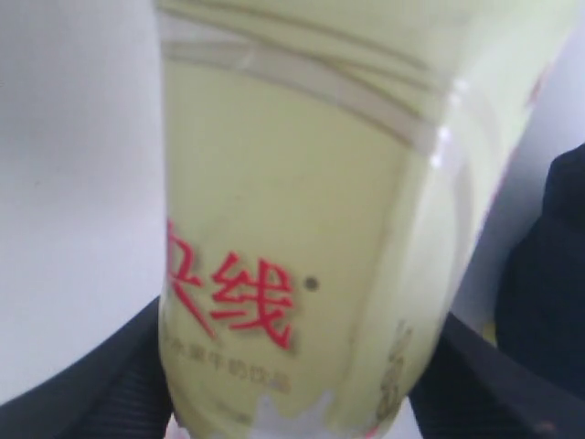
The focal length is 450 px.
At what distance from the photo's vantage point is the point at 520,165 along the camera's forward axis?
0.937ft

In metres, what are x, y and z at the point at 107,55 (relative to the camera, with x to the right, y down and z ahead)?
(-0.066, -0.053, 0.162)

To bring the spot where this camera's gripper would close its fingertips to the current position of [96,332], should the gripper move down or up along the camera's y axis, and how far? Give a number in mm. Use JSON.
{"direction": "down", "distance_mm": 28}

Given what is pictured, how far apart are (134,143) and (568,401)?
162mm

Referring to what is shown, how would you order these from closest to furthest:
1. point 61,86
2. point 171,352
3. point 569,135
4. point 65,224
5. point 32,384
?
point 171,352 → point 61,86 → point 65,224 → point 32,384 → point 569,135

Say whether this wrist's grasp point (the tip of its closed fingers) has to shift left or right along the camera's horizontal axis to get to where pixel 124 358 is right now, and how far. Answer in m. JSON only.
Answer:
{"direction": "left", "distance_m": 0.032}

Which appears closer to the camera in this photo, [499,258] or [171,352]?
[171,352]

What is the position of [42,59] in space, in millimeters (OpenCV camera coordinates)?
(-85, -49, 155)

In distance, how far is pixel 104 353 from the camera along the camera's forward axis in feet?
0.280

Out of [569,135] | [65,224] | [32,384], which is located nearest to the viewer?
[65,224]

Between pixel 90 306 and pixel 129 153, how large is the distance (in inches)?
3.08

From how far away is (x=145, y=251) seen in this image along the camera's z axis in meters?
0.207

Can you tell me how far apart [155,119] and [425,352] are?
0.133 m

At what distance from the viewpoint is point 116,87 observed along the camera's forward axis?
0.168 meters

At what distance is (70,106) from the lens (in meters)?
0.166

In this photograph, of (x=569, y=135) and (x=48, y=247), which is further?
(x=569, y=135)

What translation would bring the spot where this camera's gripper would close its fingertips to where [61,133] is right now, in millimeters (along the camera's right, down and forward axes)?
(-87, -60, 49)

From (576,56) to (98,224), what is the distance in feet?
0.872

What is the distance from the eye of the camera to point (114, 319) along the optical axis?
21.8 cm

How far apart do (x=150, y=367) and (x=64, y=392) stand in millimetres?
21

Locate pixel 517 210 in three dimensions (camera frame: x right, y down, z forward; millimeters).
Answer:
(153, 5, 306)

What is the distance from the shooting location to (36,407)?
0.068m

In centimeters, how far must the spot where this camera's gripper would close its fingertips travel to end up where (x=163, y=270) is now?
11.5

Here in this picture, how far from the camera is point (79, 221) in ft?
0.617

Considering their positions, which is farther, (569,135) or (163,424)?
(569,135)

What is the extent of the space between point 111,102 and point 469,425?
0.155m

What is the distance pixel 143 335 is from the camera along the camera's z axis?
0.093 metres
